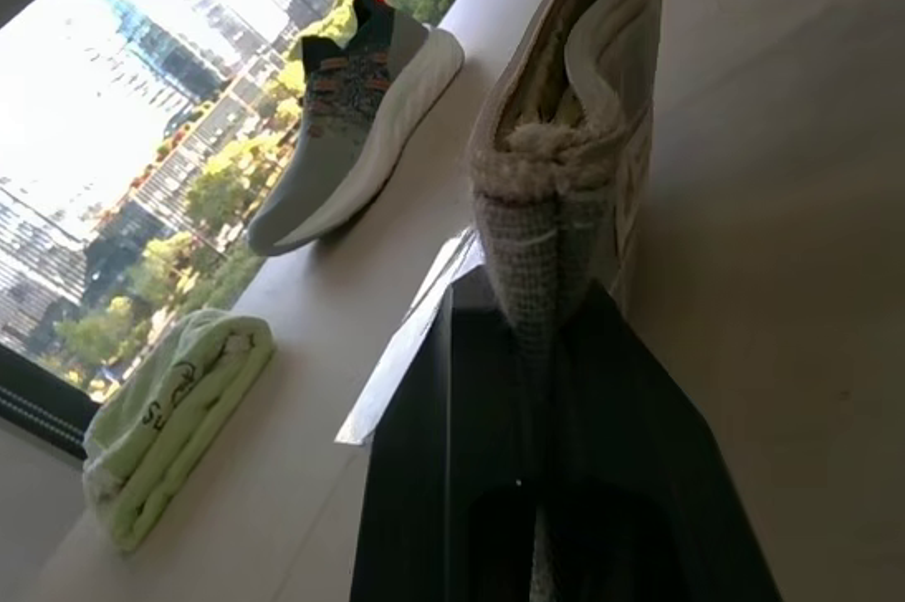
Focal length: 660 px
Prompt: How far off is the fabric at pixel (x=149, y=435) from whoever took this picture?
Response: Close to 38.3 centimetres.

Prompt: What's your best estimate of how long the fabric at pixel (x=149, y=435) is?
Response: Best guess, 13.7 centimetres.

